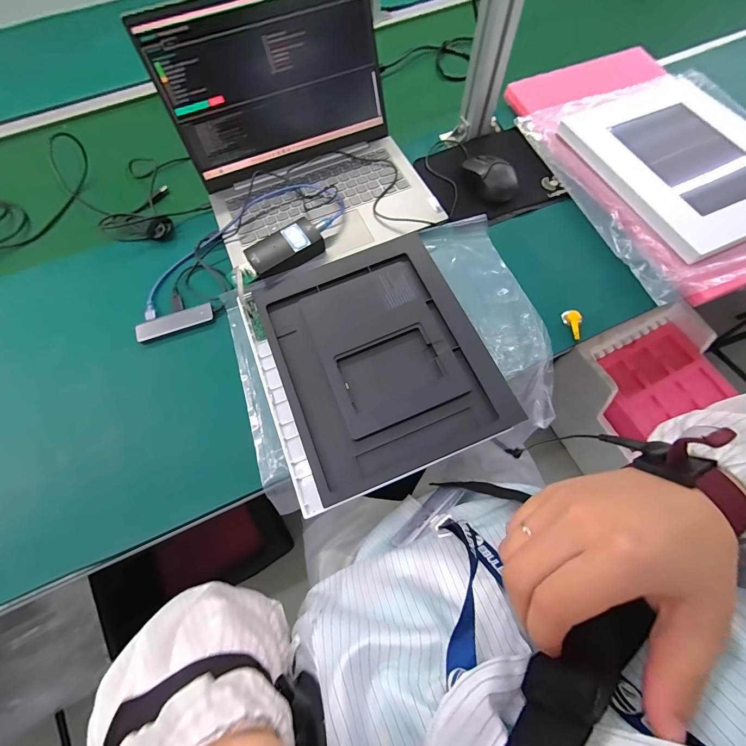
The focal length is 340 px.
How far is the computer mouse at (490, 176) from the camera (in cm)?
53.5
